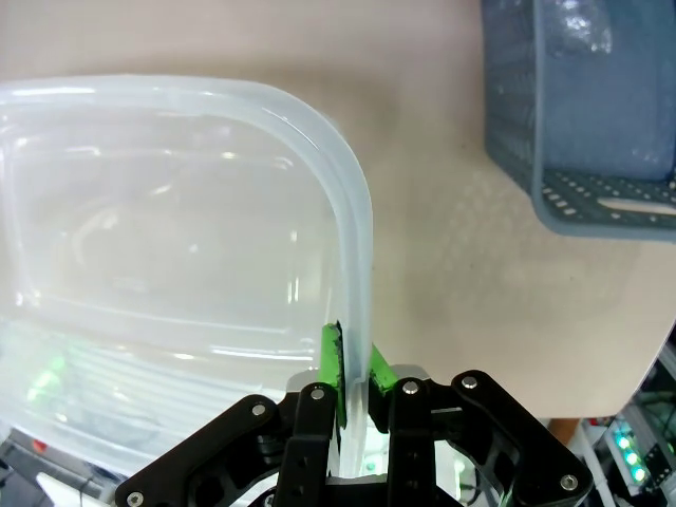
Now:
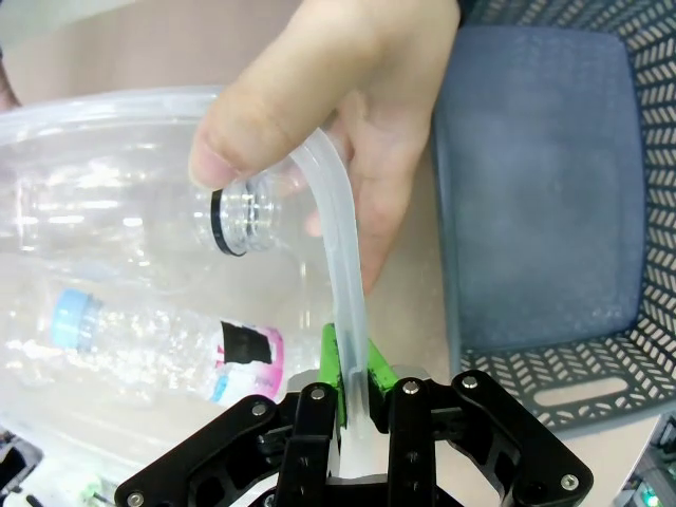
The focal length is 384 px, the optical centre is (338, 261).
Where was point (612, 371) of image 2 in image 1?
[664, 201]
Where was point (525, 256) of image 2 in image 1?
[569, 68]
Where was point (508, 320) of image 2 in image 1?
[551, 136]
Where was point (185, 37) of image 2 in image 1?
out of view
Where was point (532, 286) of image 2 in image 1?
[576, 103]
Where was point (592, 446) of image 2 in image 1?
[621, 318]
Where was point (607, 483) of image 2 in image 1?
[629, 372]
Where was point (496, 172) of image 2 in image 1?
out of view
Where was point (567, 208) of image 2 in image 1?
[608, 33]
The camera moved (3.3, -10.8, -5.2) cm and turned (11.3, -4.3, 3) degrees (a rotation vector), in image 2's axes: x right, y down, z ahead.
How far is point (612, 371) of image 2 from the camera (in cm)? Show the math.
Match in image 1: (664, 201)
Lens distortion: too large to triangulate
Depth ≈ 25.1 cm
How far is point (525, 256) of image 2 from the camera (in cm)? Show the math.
Match in image 1: (569, 68)
Lens distortion: too large to triangulate
Depth ≈ 29.9 cm
